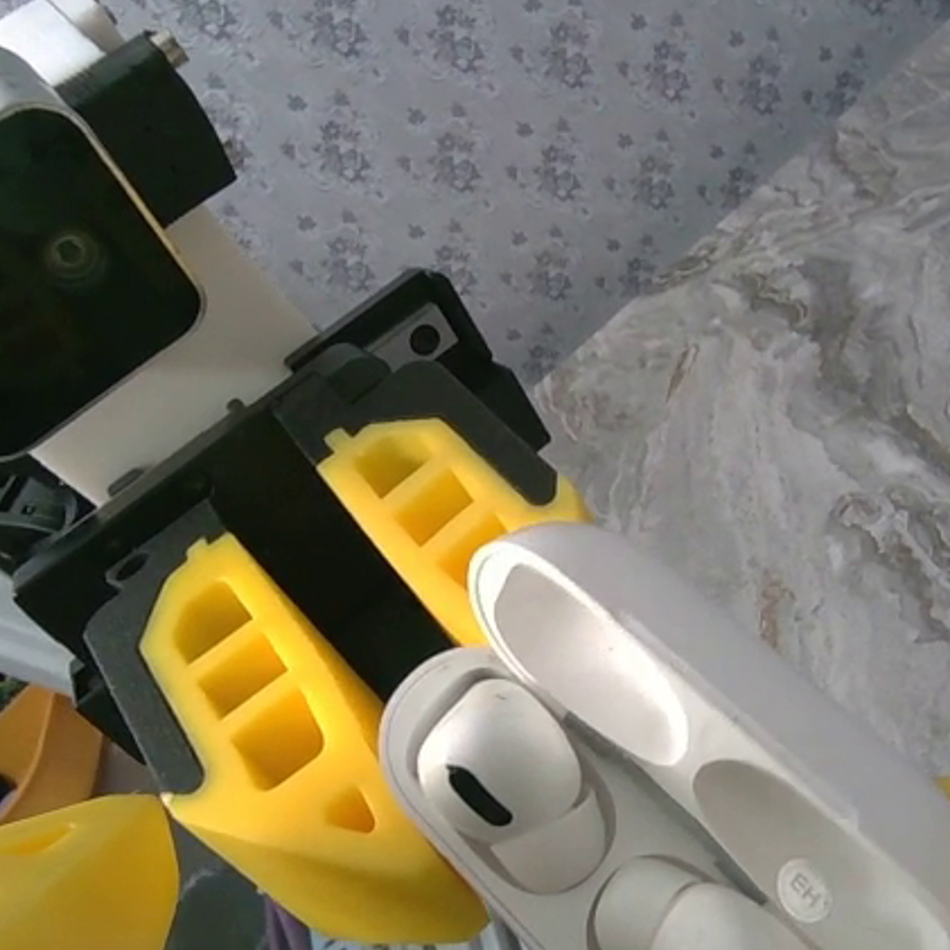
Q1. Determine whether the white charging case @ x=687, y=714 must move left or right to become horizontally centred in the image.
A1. left

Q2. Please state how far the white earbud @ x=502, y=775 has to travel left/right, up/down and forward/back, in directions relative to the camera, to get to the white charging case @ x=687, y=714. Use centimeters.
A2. right: 1.7 centimeters, then up: 0.8 centimeters, then back: 0.8 centimeters

